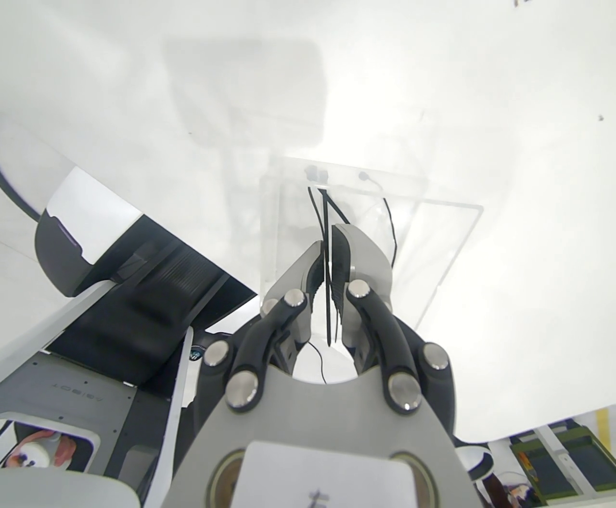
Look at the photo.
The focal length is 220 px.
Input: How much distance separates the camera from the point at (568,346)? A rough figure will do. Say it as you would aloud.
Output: twenty-three centimetres
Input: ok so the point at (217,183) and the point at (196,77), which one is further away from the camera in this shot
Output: the point at (217,183)
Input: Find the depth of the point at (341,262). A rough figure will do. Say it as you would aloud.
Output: eleven centimetres
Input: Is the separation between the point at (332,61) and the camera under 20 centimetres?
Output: yes
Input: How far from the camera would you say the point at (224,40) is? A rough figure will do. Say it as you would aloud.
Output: nine centimetres
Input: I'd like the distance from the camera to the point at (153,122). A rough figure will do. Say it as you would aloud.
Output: ten centimetres
